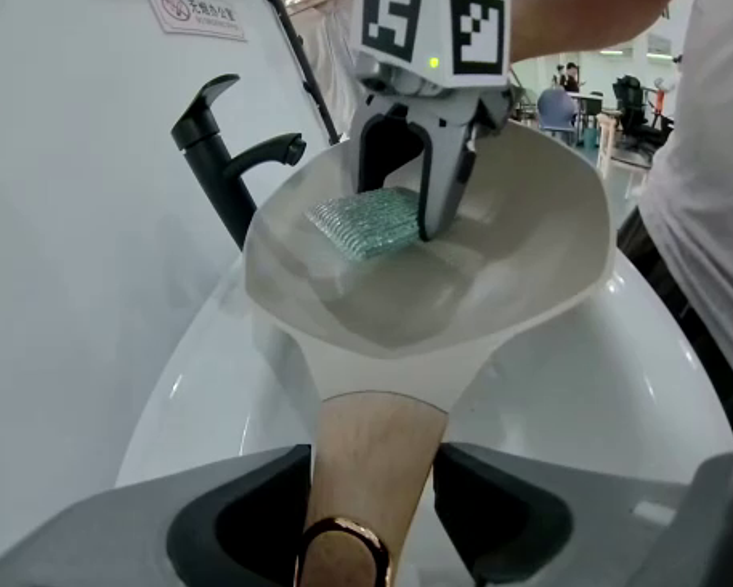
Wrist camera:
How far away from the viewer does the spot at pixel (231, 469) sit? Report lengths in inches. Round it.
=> 2 inches.
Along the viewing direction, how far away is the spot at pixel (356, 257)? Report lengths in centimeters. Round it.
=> 17 centimeters.
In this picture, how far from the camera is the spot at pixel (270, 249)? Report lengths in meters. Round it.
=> 0.22 meters.
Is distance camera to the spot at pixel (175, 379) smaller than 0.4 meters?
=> Yes.
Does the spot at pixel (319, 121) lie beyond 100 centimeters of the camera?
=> No.
